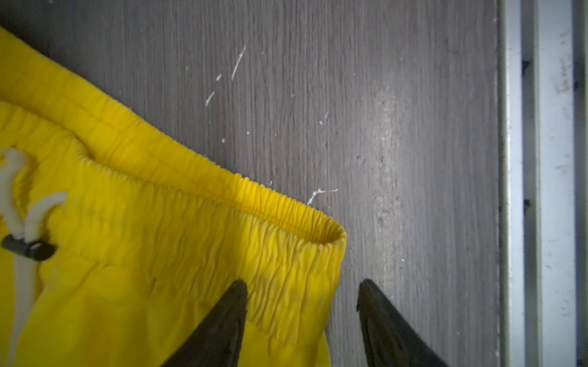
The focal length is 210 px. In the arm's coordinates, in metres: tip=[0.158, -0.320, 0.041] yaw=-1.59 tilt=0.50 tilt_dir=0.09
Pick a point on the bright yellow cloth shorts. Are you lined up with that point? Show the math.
Bright yellow cloth shorts: at (162, 227)
Spot straight below the gripper: (299, 290)
Gap right in the picture ≈ -0.070 m
Gap up in the picture ≈ 0.027 m
Picture right, in the arm's axes = (cos(yaw), sin(yaw)) = (cos(-1.59), sin(-1.59)) = (-0.019, -1.000)
Picture up, in the arm's axes = (-sin(yaw), cos(yaw)) = (1.000, -0.019)
Move = gap right · picture right + gap up · picture up = -0.070 · (-0.019, -1.000) + 0.027 · (1.000, -0.019) = (0.028, 0.069) m
New position = tip + move = (0.158, -0.320) + (0.028, 0.069) = (0.186, -0.251) m
Length of the move = √(0.028² + 0.069²) = 0.074 m
Lined up (within 0.02 m)? 0.074 ≥ 0.02, so no
